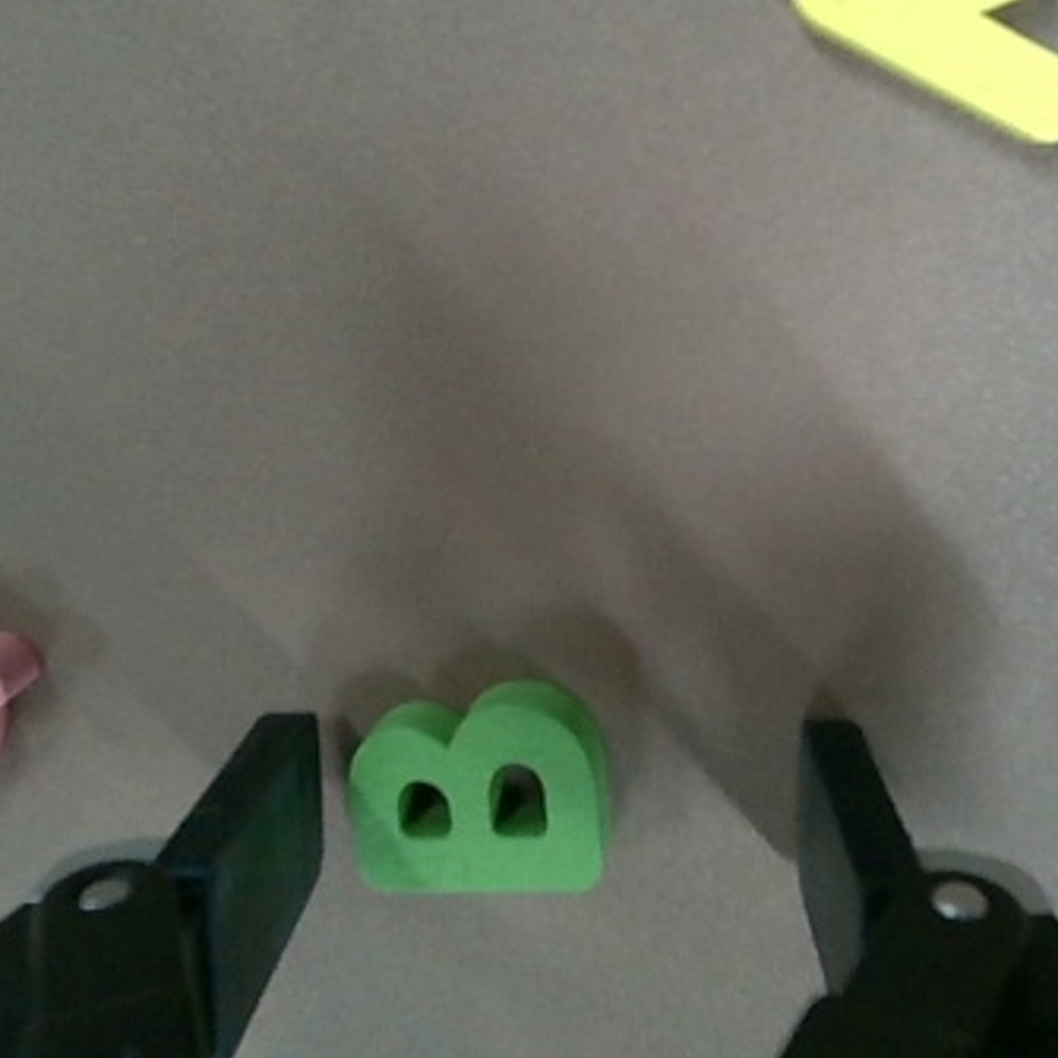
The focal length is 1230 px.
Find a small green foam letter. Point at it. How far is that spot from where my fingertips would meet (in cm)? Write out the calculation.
Where the fingertips would meet: pixel (555, 817), depth ≈ 16.4 cm
Small green foam letter: pixel (484, 800), depth ≈ 14.6 cm
Ahead = object depth - fingertip depth = 14.6 - 16.4 = -1.8 cm
Right of the fingertips ≈ -0.7 cm
Down from the fingertips ≈ -0.9 cm
Distance = √(ahead² + right² + down²) = √((-1.8)² + (-0.7)² + (-0.9)²) = 2.1 cm
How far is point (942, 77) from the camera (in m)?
0.12
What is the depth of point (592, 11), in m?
0.14
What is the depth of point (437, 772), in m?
0.15
